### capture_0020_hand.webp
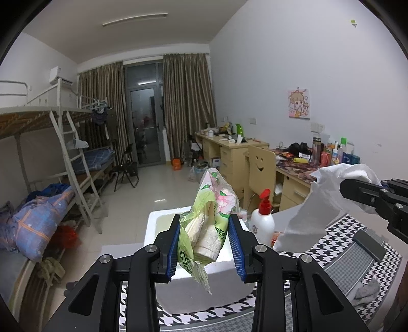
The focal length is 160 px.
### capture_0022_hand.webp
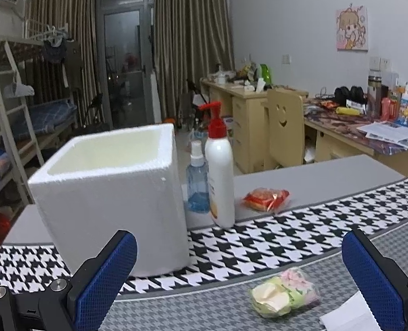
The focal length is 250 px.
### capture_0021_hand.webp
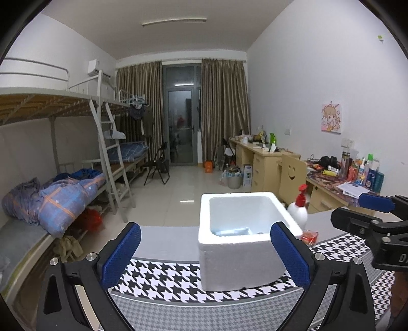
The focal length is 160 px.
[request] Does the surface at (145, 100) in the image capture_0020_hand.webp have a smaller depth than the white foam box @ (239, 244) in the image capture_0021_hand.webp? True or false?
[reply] False
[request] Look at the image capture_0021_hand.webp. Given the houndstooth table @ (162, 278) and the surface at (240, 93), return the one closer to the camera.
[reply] The houndstooth table @ (162, 278)
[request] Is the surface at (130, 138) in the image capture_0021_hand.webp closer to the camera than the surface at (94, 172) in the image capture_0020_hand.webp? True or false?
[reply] False
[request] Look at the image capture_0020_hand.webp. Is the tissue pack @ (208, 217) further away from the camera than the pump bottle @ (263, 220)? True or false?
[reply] False
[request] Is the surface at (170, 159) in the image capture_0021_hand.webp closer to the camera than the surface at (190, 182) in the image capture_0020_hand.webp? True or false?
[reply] False
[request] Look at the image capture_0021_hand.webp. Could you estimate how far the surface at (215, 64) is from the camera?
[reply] 3.09 metres
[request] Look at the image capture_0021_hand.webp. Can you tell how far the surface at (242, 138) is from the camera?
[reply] 2.82 metres
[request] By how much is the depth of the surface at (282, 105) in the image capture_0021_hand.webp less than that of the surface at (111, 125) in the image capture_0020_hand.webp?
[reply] 0.65 metres
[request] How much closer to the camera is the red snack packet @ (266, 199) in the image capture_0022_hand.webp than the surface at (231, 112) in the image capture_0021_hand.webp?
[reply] 3.09 metres
